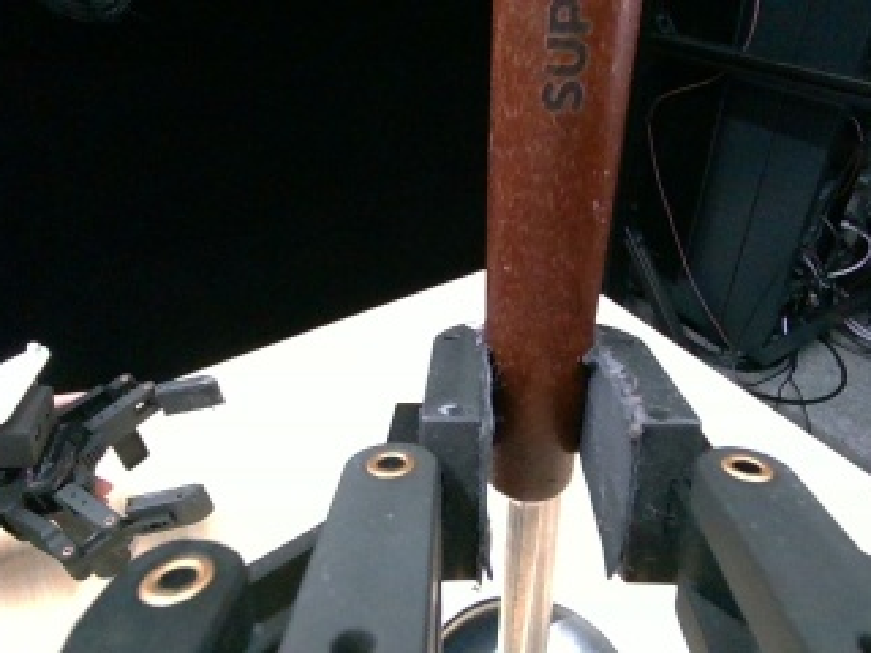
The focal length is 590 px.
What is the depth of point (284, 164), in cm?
102.6
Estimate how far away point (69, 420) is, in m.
0.370
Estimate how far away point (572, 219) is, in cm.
8.0
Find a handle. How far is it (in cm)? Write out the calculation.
Position in the image: (559, 202)
Edges: (488, 245), (605, 251)
Size in pixels = sqrt((605 - 488)**2 + (251 - 245)**2) = 117 px
Physical size ~ 1.7 cm
Distance = focal length * physical size / size in pixels = 590 * 1.7 / 117 = 8.6 cm
